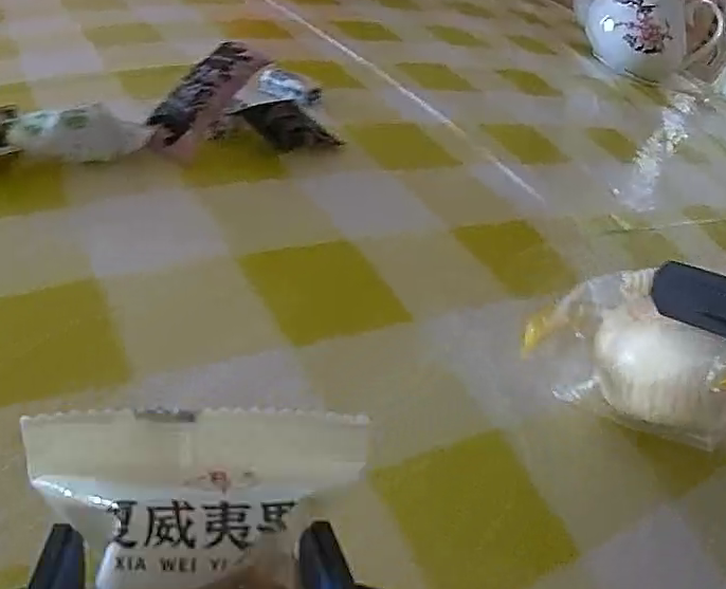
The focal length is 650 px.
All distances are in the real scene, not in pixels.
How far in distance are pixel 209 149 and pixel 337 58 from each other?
0.679 ft

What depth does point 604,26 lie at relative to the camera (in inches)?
27.34

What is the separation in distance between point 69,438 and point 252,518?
0.118ft

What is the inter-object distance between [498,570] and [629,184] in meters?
0.347

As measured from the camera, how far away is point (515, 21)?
2.570 ft

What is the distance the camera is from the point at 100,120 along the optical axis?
28.8 centimetres

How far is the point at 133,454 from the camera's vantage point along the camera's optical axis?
0.341ft

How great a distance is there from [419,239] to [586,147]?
241 mm

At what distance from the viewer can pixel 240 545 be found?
0.369 ft

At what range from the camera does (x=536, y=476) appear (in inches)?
8.50

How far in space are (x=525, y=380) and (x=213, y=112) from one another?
20.3 centimetres

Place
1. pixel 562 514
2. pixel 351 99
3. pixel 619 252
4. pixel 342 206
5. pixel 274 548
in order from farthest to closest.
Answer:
pixel 351 99 → pixel 619 252 → pixel 342 206 → pixel 562 514 → pixel 274 548

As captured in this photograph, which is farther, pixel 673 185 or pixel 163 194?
pixel 673 185

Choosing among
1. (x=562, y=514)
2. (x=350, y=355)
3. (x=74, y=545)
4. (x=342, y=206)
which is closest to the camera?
(x=74, y=545)

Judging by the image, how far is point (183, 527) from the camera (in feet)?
0.350

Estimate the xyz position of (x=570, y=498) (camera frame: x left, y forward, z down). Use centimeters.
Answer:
(-7.5, 21.2, 6.7)

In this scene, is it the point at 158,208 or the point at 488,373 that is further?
the point at 158,208

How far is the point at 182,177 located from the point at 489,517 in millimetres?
215

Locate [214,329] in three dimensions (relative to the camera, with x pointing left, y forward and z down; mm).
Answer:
(54, 232, 12)

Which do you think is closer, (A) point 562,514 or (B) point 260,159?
(A) point 562,514

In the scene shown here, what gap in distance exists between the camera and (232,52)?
0.330 metres

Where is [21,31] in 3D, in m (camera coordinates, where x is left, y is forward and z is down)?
(0.265, 0.457, -0.230)

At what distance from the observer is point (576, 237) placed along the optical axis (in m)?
0.358
